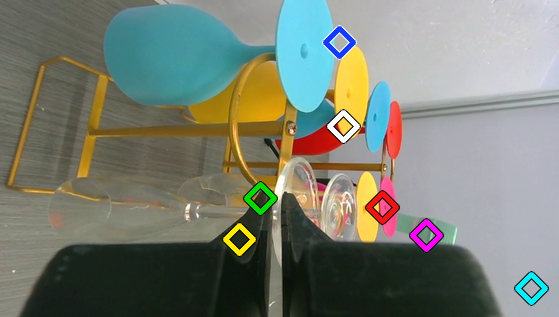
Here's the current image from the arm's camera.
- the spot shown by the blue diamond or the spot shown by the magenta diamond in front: The spot shown by the magenta diamond.
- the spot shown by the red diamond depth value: 338 mm.
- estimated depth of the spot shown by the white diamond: 231 mm.
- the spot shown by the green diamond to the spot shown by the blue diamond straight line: 555 mm.
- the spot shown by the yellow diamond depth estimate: 81 mm.
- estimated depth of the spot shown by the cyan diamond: 693 mm.
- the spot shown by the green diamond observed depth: 125 mm.
